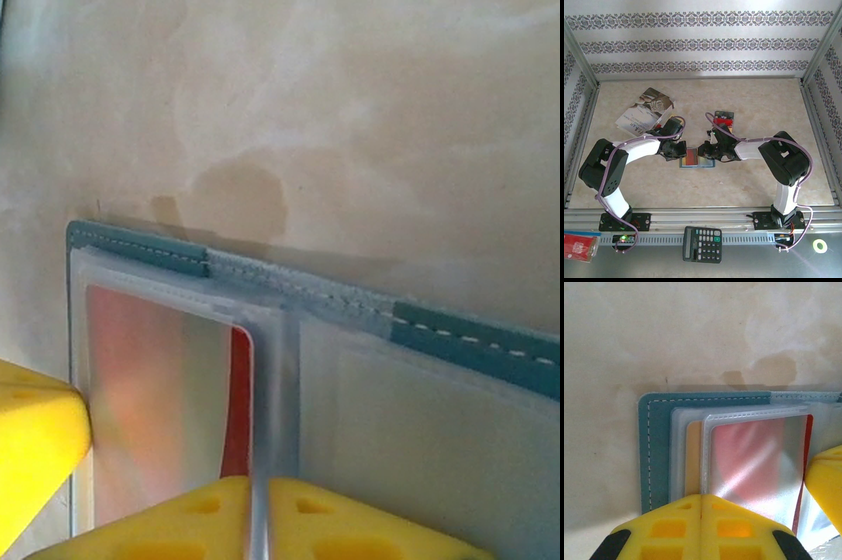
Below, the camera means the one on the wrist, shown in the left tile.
(1) Does reaching the red card at (159,374) mean moving the hand left or right?
Solution: Left
(2) distance camera the red card at (159,374)
Solution: 12.7 centimeters
